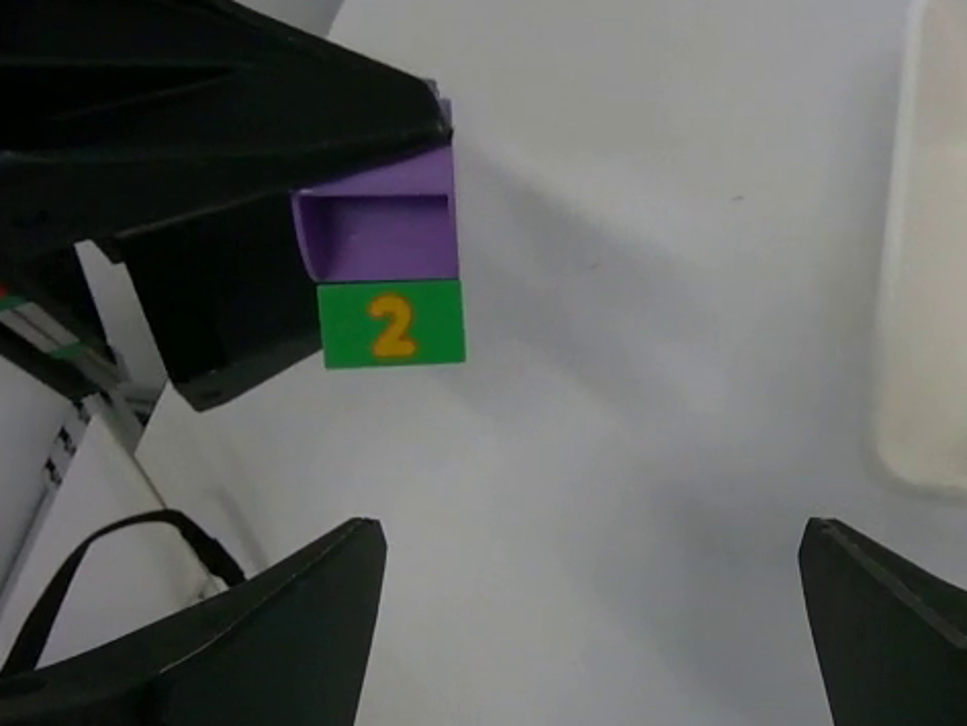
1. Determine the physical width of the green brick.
around 0.7 inches
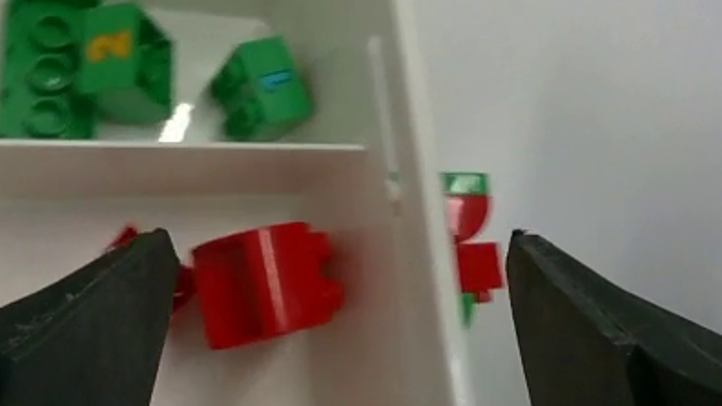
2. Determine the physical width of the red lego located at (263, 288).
around 1.6 inches
